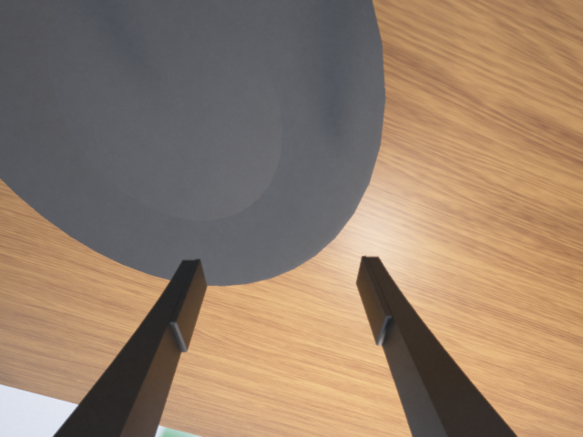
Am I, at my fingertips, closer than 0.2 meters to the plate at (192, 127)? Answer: yes
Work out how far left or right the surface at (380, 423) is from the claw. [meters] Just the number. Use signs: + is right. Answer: 0.128
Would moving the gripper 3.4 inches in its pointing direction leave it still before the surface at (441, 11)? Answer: no
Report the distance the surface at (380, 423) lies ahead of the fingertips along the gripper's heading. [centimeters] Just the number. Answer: 5.6
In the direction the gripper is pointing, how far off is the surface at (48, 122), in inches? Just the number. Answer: 3.0
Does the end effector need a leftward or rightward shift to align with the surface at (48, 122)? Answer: left
